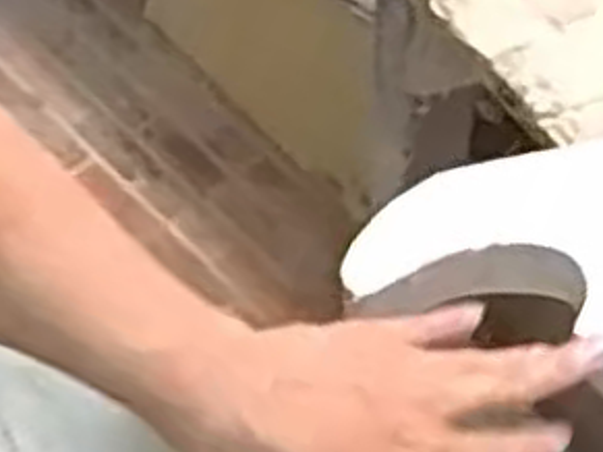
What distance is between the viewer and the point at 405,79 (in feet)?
3.45

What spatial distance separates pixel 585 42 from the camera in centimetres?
80.4

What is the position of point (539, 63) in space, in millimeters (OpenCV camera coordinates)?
(135, -93, 785)

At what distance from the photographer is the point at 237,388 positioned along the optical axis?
0.53 metres

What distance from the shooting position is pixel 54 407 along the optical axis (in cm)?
145.5

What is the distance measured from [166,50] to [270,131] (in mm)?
199

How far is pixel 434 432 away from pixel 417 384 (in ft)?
0.07

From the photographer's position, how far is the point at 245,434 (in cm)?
53.3

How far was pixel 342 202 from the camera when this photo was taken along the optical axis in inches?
62.97

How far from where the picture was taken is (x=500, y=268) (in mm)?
664

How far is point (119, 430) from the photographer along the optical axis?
4.730ft

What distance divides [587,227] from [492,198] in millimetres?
48

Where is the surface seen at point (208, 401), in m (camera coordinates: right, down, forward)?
(-0.034, 0.064, 0.522)

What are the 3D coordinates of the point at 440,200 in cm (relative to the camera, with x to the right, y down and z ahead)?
(6.6, -1.2, 66.9)

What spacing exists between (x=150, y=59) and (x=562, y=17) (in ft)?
3.49

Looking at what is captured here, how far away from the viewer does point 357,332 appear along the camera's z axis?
0.60m
